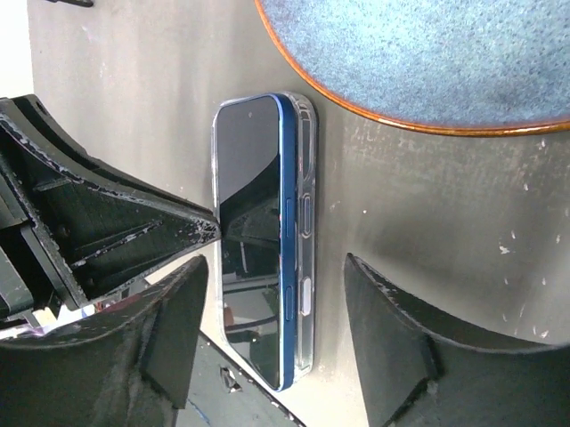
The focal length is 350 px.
the phone major axis length (centimetres):
14.4
sensor-to-phone distance (centimetres):
16.3
